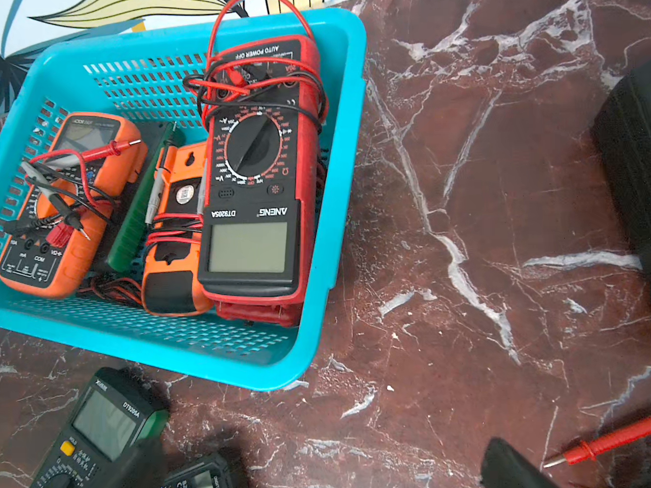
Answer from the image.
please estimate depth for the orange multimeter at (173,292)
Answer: Around 29.7cm.
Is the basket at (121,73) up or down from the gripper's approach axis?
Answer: To aim directly at the basket at (121,73), the end effector must shift, in its own frame, up.
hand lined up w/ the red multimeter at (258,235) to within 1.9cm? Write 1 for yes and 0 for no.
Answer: 0
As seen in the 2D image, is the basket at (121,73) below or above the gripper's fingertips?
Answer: In the 2D image, the basket at (121,73) is above the gripper's fingertips.
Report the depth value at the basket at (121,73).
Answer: Maybe 34.1cm.
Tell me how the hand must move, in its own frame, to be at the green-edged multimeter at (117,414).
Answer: In the end effector's own frame, reaching the green-edged multimeter at (117,414) takes a move of 18.6cm to the left, 16.2cm down and 15.2cm forward.
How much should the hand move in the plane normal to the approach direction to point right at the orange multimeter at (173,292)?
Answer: To center the orange multimeter at (173,292) on the tool axis, the gripper moves 13.1cm to the left and 6.4cm down.
